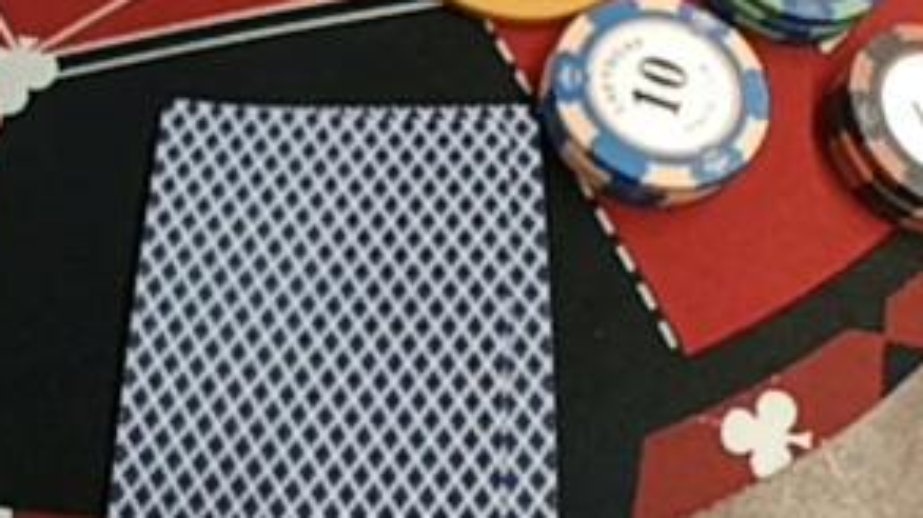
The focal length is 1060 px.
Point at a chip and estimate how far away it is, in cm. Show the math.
Pixel: (655, 105)
Edges: (558, 54), (756, 153)
Size in the image = √((756 - 558)² + (153 - 54)²) = 221 px
Real size ≈ 3.9 cm
Depth = focal length · real size / size in the image = 1060 · 3.9 / 221 = 18.7 cm
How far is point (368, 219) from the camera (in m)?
0.180
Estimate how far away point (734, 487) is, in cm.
16.5
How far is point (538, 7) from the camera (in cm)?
19.3
